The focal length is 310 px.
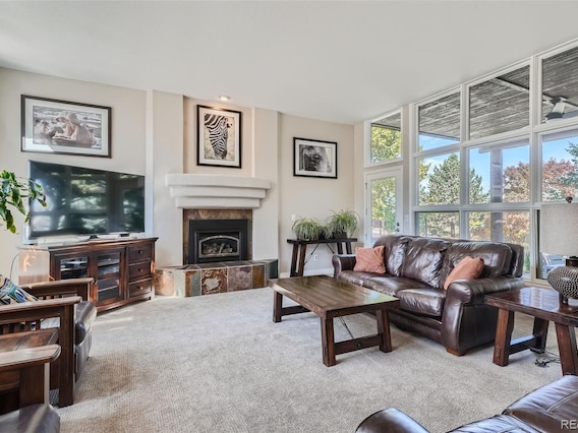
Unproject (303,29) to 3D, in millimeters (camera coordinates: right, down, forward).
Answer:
(148, -1816, 3041)

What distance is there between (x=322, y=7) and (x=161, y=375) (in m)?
3.20

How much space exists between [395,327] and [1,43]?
4.98 meters

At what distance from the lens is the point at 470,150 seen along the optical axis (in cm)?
431

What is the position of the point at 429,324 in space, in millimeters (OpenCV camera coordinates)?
(1214, 931, 2645)

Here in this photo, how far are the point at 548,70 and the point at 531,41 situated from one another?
518 mm

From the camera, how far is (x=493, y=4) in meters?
2.61

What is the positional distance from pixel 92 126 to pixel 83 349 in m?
3.25

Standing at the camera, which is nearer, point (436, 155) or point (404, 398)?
point (404, 398)

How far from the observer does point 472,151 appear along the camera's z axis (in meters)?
4.29

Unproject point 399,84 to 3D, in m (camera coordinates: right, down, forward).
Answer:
(1.57, -1.86, 4.37)

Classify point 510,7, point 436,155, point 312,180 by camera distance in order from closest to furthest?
point 510,7, point 436,155, point 312,180

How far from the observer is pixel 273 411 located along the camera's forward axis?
1.80 m

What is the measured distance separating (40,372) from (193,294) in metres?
3.25

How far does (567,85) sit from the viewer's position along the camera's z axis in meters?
3.33

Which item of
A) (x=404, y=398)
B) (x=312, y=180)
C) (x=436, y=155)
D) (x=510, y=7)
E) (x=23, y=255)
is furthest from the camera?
(x=312, y=180)

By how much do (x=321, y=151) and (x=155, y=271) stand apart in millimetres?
3629

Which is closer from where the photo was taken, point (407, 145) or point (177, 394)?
point (177, 394)

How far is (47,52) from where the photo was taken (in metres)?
3.55

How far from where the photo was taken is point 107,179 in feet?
13.2

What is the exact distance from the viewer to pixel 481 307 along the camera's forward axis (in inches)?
98.0

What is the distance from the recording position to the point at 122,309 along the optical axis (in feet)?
12.7

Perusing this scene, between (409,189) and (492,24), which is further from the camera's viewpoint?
(409,189)
